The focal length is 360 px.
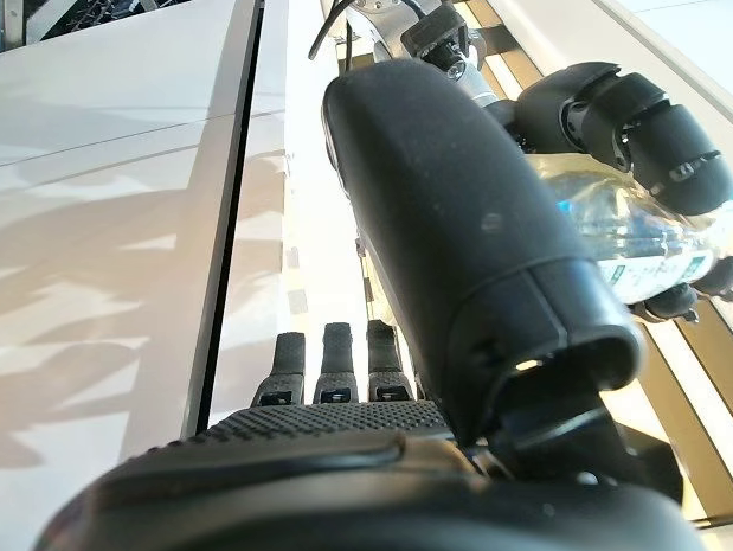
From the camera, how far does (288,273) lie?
10.20 inches

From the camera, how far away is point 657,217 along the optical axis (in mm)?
122

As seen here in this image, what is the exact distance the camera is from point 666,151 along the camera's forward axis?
0.117 m

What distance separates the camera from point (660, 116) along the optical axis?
4.67 inches

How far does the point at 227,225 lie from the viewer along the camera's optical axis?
12.16 inches

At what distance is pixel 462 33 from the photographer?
0.216 metres

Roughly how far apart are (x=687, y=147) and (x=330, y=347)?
0.135m

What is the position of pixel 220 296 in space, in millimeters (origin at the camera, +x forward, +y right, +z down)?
(271, -110, 16)

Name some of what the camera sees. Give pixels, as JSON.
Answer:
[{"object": "bottle", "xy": [627, 245]}]

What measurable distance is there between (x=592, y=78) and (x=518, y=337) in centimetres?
13.5

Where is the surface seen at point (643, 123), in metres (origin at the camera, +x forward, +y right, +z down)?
(0.120, 0.092, -0.050)

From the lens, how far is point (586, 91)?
0.136 m

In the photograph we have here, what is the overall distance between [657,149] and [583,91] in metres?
0.037

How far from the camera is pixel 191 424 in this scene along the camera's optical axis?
0.227 metres
